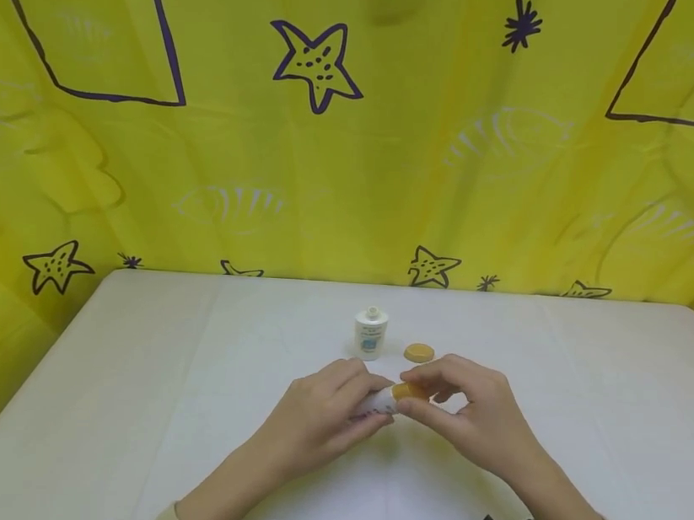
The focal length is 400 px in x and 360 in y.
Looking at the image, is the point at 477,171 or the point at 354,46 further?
the point at 477,171

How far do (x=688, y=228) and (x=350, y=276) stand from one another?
50.1 centimetres

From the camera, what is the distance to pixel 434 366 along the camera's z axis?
381mm

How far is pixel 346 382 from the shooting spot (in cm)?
39.1

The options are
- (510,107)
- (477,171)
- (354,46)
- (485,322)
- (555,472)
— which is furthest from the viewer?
(485,322)

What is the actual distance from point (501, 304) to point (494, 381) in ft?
1.077

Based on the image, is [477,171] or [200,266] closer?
[477,171]

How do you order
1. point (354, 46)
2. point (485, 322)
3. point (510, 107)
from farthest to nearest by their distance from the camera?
point (485, 322) > point (510, 107) > point (354, 46)

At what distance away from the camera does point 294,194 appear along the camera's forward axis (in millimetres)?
556

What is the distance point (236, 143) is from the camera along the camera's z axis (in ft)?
1.593

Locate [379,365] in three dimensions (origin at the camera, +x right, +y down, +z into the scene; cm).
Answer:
(4.6, 16.4, 56.2)

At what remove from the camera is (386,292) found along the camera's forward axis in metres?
0.679

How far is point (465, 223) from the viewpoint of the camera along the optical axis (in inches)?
22.50

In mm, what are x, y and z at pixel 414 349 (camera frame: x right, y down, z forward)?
(98, 143, 574)

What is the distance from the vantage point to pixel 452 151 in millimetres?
479

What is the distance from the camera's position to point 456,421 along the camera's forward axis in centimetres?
36.0

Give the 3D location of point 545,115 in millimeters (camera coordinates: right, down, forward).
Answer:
(223, -180, 429)

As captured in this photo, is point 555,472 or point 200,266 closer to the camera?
point 555,472

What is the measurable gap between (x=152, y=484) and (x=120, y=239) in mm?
389

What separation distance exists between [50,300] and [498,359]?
0.680 metres

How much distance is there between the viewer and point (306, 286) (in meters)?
0.670

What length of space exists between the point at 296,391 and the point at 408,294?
325 millimetres

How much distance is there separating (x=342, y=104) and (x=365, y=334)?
313 millimetres
